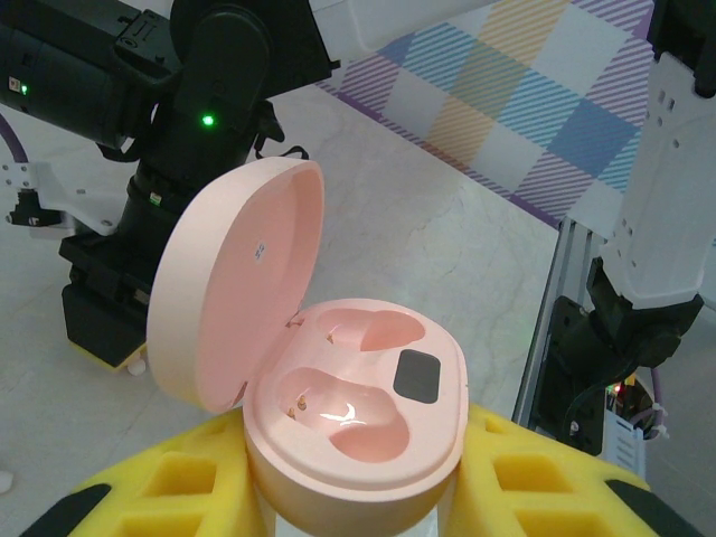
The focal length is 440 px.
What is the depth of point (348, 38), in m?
0.196
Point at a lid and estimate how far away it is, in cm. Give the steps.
Position in the image: (239, 256)
Edges: (184, 399), (280, 158)
Apparent span = sqrt((280 - 184)^2 + (399 - 158)^2) = 259 px
Actual span ≈ 4.5 cm
Distance = focal length * actual span / apparent span = 440 * 4.5 / 259 = 7.6 cm
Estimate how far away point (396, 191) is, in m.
0.600
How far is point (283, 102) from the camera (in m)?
0.659
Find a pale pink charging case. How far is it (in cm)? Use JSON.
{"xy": [354, 396], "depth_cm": 8.2}
